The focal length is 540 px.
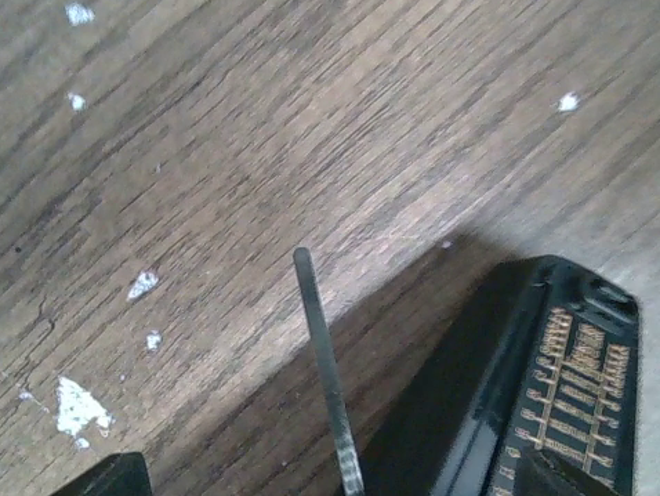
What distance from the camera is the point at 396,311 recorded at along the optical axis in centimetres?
17.0

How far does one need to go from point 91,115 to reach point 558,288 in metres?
0.136

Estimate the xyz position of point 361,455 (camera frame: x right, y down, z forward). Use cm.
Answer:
(1.0, 6.7, 17.2)

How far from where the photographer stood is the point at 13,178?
0.151 meters

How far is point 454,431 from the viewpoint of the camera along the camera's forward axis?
5.09 inches

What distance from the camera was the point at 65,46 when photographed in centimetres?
15.0

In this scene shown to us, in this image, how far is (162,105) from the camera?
15.4 centimetres

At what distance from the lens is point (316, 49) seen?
159mm

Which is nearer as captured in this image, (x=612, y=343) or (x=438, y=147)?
(x=612, y=343)

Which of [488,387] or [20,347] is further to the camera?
[20,347]

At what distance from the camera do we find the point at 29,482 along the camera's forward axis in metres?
0.159

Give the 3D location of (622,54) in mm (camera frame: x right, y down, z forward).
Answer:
(91, -60, 172)

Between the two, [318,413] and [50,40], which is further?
[318,413]

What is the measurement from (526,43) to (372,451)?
134mm

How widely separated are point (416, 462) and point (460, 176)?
86mm

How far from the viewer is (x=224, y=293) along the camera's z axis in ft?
0.531

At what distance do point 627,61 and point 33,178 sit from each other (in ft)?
0.596

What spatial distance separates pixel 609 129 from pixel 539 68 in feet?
0.101

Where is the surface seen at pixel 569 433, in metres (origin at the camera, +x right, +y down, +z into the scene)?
(0.061, 0.047, 0.133)

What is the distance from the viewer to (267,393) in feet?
0.546
